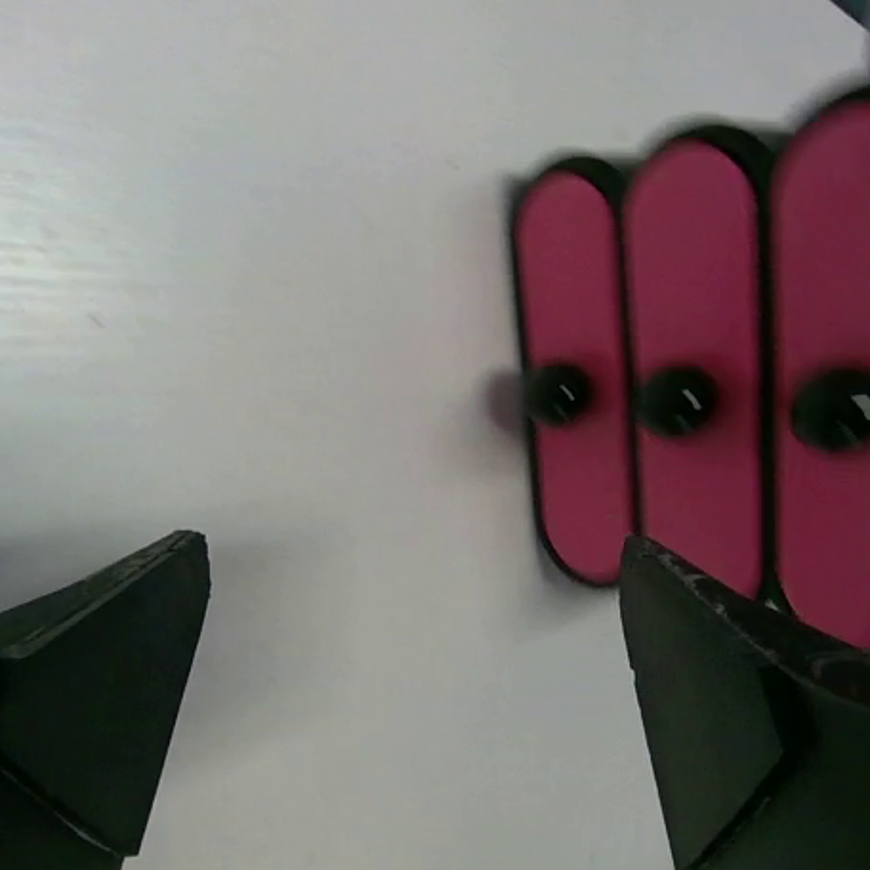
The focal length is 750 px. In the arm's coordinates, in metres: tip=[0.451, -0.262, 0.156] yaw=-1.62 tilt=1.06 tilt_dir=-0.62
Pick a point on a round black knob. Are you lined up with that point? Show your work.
Round black knob: pixel (844, 405)
Spot straight below the gripper: (148, 497)
Gap right in the picture ≈ 0.162 m
Gap up in the picture ≈ 0.030 m
Picture right, in the arm's axes = (cos(yaw), sin(yaw)) = (cos(-1.62), sin(-1.62)) = (-0.049, -0.999)
Picture up, in the arm's axes = (-sin(yaw), cos(yaw)) = (0.999, -0.049)
Move = gap right × picture right + gap up × picture up = 0.162 × (-0.049, -0.999) + 0.030 × (0.999, -0.049) = (0.022, -0.163) m
New position = tip + move = (0.451, -0.262) + (0.022, -0.163) = (0.473, -0.425) m
Distance to move = √(0.022² + (-0.163)²) = 0.164 m
Lined up (within 0.02 m)? 0.164 ≥ 0.02, so no
